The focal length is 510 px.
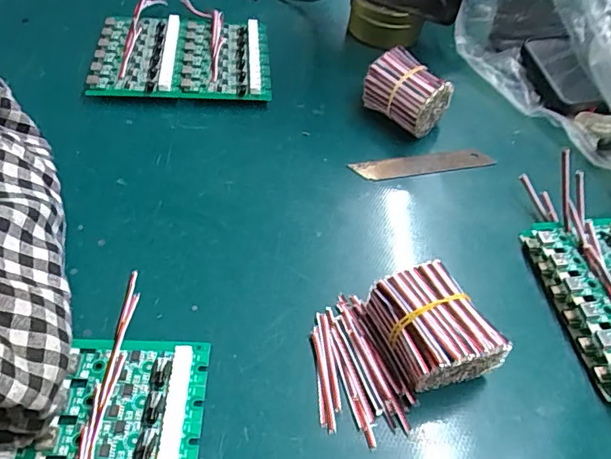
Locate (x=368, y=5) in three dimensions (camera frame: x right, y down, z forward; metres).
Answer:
(0.051, -0.182, 0.413)

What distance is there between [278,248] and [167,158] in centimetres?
10.1

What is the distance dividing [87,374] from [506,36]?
415mm

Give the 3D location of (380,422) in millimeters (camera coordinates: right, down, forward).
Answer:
(33, 85, 224)

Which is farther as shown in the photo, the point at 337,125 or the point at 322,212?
the point at 337,125

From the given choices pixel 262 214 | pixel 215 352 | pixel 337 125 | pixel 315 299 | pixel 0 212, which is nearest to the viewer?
pixel 0 212

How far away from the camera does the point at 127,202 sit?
29.5 cm

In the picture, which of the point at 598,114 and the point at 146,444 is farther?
the point at 598,114

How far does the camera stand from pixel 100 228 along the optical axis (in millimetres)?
281

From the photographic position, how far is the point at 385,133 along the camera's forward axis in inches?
14.11

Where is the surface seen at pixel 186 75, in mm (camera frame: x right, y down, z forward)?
(-85, -110, 366)

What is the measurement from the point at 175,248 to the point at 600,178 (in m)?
0.29

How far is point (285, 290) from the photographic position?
0.27 metres

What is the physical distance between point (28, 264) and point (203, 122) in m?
0.17

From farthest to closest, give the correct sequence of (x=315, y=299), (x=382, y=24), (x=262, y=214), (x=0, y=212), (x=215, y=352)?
(x=382, y=24) → (x=262, y=214) → (x=315, y=299) → (x=215, y=352) → (x=0, y=212)

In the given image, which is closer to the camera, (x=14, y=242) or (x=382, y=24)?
(x=14, y=242)

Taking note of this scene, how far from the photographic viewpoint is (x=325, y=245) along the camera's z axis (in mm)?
288

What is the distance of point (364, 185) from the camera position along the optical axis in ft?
1.06

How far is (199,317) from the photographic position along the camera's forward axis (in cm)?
25.3

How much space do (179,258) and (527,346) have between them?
0.19 metres

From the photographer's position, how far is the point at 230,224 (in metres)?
0.29

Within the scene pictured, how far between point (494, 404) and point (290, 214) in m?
0.15

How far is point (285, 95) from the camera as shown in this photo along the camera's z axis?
37.0 centimetres
